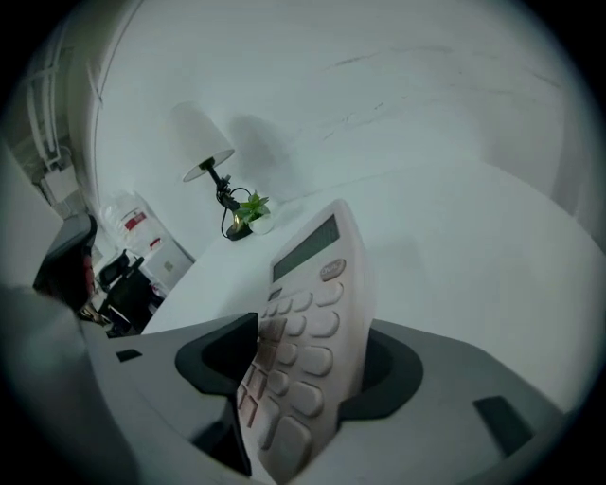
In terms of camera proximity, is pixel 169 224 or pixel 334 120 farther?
pixel 169 224

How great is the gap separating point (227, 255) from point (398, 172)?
486mm

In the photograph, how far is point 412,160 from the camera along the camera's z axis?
287 mm

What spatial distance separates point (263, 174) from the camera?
0.42 m

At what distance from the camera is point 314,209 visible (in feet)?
1.09

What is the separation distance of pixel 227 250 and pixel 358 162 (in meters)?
0.42

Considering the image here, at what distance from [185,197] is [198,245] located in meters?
0.33

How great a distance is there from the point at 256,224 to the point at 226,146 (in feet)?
0.67

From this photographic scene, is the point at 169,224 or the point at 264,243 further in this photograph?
the point at 169,224

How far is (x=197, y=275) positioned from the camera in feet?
1.05

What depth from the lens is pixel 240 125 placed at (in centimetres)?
32.9

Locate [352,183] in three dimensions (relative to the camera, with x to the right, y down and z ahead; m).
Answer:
(0.137, -0.159, 0.361)

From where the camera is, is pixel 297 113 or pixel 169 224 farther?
pixel 169 224

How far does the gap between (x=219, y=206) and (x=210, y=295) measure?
1.393 ft

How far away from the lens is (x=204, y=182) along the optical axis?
0.48m

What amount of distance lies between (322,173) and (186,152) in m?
0.35

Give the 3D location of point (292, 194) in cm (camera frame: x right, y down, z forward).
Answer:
(-3.2, -15.0, 44.2)

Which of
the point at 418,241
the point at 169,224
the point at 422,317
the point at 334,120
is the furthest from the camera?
the point at 169,224

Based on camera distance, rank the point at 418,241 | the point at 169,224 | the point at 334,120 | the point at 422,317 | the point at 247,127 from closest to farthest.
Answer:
the point at 422,317, the point at 418,241, the point at 334,120, the point at 247,127, the point at 169,224

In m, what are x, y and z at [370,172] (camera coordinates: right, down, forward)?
(0.184, -0.185, 0.343)

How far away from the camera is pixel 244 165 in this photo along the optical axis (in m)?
0.41

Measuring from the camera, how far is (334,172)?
368 mm

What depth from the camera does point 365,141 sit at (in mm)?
297
